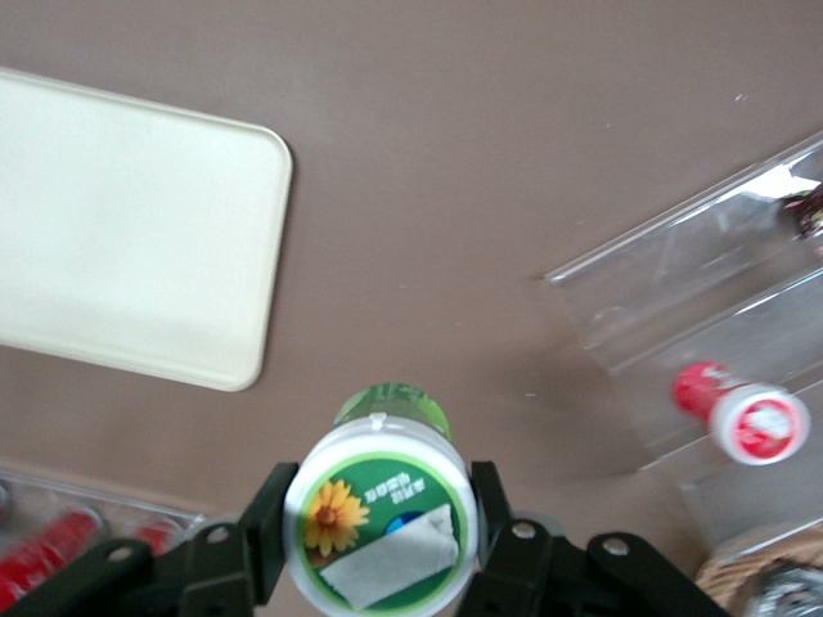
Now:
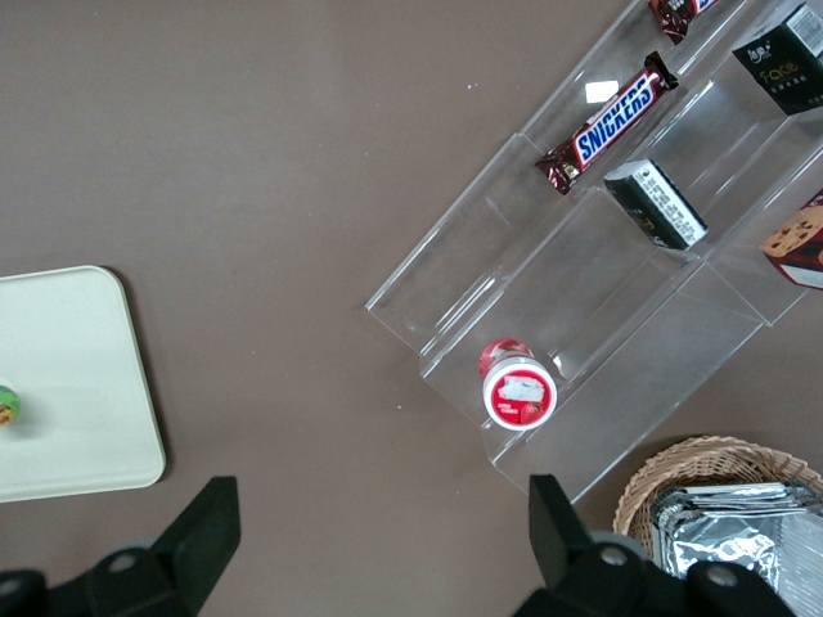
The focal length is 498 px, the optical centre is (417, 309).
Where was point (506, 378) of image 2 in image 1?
[758, 405]
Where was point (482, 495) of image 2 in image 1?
[574, 511]
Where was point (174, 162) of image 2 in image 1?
[403, 54]
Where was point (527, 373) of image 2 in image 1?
[782, 405]
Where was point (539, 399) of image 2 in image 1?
[782, 436]
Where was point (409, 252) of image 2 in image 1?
[608, 241]
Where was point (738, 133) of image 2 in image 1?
out of view
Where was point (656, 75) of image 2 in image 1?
out of view
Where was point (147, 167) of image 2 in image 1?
[371, 48]
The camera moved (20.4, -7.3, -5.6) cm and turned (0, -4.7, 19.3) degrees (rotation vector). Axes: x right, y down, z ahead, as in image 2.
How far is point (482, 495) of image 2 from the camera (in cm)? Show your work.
Match in image 1: (574, 511)
Lens distortion: small
Corrected for the turn = (574, 511) rotated by (0, 4.7, -19.3) degrees = (680, 446)
Parallax in x = 680 - 482 = 198 px
Pixels from centre = 680 - 417 = 263 px
Depth = (focal length · move right - pixels from centre · move ahead) / parallax = (498 · 20.4 - 263 · (-5.6)) / 198 = (10159.2 - (-1472.8)) / 198 = 11632 / 198 = 58.7 cm
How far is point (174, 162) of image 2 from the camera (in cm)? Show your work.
Match in image 1: (403, 54)
Lens distortion: small
Corrected for the turn = (403, 54) rotated by (0, 4.7, -19.3) degrees = (360, 68)
Parallax in x = 360 - 174 = 186 px
Pixels from centre = 360 - 417 = -57 px
Depth = (focal length · move right - pixels from centre · move ahead) / parallax = (498 · 20.4 - (-57) · (-5.6)) / 186 = (10159.2 - 319.2) / 186 = 9840 / 186 = 52.9 cm
